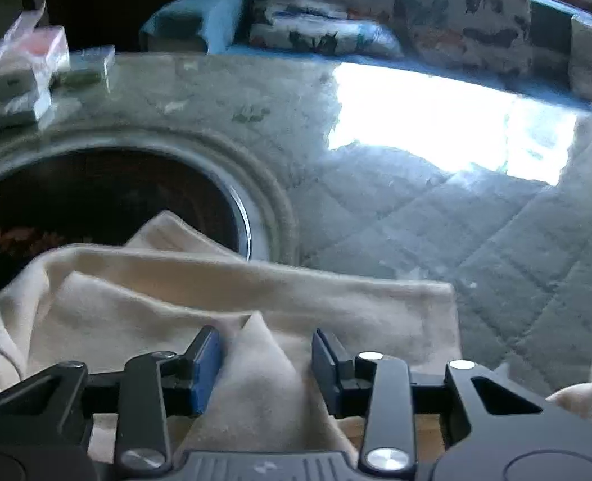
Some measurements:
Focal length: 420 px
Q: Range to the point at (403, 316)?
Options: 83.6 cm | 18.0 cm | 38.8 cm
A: 18.0 cm
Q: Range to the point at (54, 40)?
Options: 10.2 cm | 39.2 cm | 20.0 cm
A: 39.2 cm
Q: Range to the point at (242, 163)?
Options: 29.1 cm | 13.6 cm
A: 29.1 cm
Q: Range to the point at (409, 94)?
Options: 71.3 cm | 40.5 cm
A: 40.5 cm
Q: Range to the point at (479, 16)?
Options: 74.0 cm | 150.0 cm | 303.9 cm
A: 150.0 cm
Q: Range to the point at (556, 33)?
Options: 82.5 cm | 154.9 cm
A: 154.9 cm
